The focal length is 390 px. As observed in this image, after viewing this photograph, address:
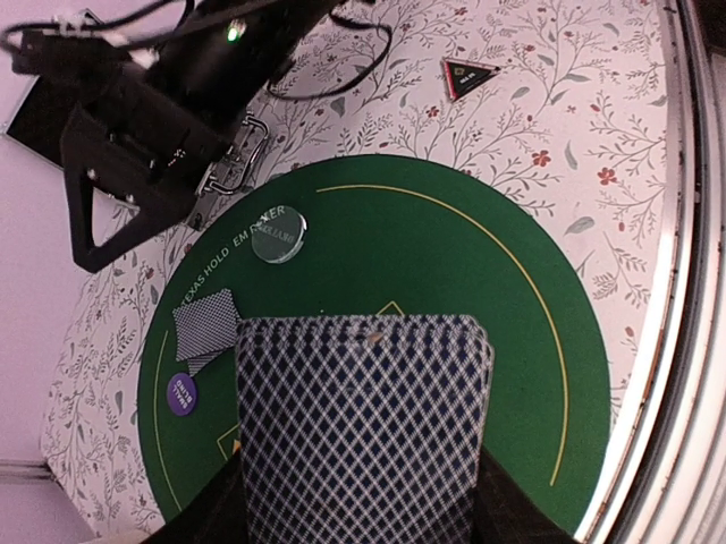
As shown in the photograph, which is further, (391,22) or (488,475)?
(391,22)

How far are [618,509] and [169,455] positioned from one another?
435mm

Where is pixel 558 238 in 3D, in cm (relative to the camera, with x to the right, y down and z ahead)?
(16.3, -2.3, 28.9)

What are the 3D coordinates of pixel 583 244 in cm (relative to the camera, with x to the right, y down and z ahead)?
(18.2, -1.9, 27.9)

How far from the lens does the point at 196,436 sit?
0.350 meters

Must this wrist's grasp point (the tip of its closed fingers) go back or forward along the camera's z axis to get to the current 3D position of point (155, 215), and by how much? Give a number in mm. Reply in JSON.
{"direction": "forward", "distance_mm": 51}

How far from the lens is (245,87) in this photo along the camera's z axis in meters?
0.165

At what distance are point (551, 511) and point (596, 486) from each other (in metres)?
0.038

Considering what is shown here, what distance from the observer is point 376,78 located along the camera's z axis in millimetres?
418

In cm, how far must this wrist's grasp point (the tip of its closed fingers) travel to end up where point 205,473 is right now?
32.8

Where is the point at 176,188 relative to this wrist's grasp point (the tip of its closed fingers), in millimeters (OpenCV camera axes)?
(-76, -84, 51)

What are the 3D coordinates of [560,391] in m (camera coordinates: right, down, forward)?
(0.149, 0.093, 0.251)

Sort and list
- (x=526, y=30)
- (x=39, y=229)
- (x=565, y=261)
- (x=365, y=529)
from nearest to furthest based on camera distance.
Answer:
(x=365, y=529) < (x=565, y=261) < (x=526, y=30) < (x=39, y=229)

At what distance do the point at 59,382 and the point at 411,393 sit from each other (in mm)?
660

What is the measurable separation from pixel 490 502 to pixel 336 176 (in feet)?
1.164

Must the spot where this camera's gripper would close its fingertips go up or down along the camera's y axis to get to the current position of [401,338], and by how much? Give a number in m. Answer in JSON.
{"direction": "up", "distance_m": 0.037}

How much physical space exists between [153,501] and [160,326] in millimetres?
212

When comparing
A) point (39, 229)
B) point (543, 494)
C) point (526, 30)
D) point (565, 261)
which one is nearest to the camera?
point (543, 494)

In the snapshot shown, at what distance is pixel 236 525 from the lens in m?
0.070

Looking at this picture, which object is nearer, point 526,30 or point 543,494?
point 543,494

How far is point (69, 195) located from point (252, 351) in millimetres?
128

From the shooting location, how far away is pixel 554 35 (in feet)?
1.152

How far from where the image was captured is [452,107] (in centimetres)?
36.7

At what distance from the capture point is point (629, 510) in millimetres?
205

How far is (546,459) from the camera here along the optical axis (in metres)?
0.239

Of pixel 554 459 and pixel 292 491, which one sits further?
pixel 554 459

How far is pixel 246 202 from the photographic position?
1.385 feet
